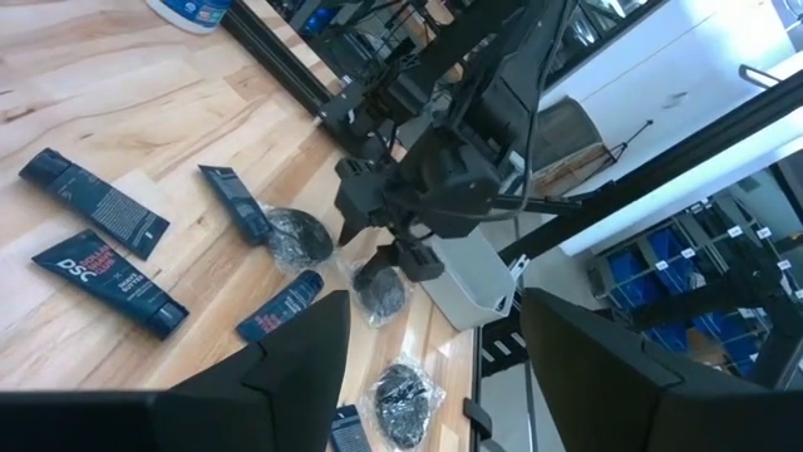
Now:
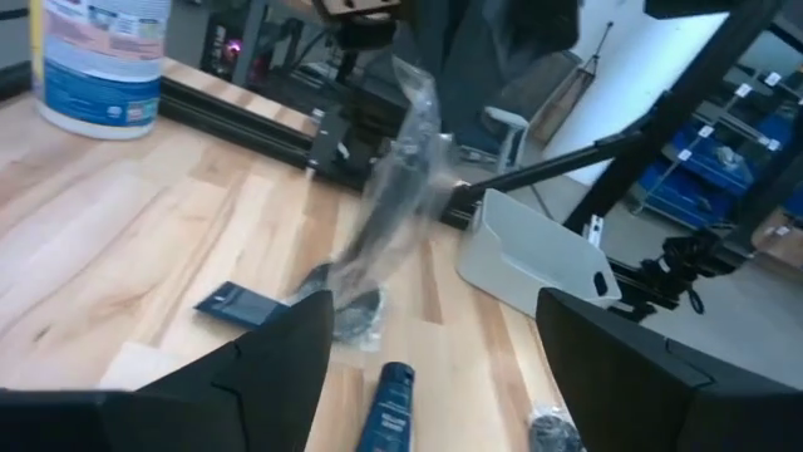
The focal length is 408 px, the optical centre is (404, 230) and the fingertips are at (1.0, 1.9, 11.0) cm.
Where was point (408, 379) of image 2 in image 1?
[316, 286]
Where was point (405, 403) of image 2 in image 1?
[307, 299]
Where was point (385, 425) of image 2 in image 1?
[287, 304]
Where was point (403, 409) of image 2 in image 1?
[304, 301]
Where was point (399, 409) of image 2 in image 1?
[301, 300]
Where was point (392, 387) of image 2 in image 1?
[303, 284]
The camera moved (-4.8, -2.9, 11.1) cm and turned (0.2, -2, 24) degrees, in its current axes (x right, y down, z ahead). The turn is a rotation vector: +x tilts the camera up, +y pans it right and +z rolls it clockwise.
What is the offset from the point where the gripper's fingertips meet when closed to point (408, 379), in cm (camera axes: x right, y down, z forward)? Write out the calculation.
Match in image 1: (316, 286)
Lens distortion: small
With the camera's turn undone = (316, 286) rotated by (-0.2, 2, -24) degrees = (361, 315)
Shift in y = 315 - 379 = -64 px
Pixels from centre = 315 - 230 = 85 px
Depth = (focal length * move down - pixels from centre * move ahead) / shift = (408 * (-2.9) - 85 * 11.1) / (-64) = (-1183.2 - 943.5) / (-64) = -2126.7 / (-64) = 33.2 cm
Right of the camera = (x - centre x) * depth / focal length = (408 - 404) * 33.2 / 408 = 0.3 cm
Down from the camera = (y - centre y) * depth / focal length = (379 - 230) * 33.2 / 408 = 12.1 cm
From the fingertips = (right, down, depth) - fingertips = (0.3, 12.1, 33.2) - (1.0, 1.9, 11.0) = (-0.7, 10.2, 22.2) cm
If I closed now, would that point be between the fingertips? no
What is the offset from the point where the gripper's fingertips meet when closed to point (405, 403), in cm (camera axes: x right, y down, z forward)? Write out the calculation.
Match in image 1: (307, 299)
Lens distortion: small
With the camera's turn undone = (307, 299) rotated by (-0.2, 2, -24) degrees = (358, 330)
Shift in y = 330 - 403 = -73 px
Pixels from centre = 330 - 230 = 100 px
Depth = (focal length * move down - pixels from centre * move ahead) / shift = (408 * (-2.9) - 100 * 11.1) / (-73) = (-1183.2 - 1110) / (-73) = -2293.2 / (-73) = 31.4 cm
Right of the camera = (x - centre x) * depth / focal length = (405 - 404) * 31.4 / 408 = 0.1 cm
Down from the camera = (y - centre y) * depth / focal length = (403 - 230) * 31.4 / 408 = 13.3 cm
From the fingertips = (right, down, depth) - fingertips = (0.1, 13.3, 31.4) - (1.0, 1.9, 11.0) = (-0.9, 11.4, 20.4) cm
If I closed now, would that point be between the fingertips? no
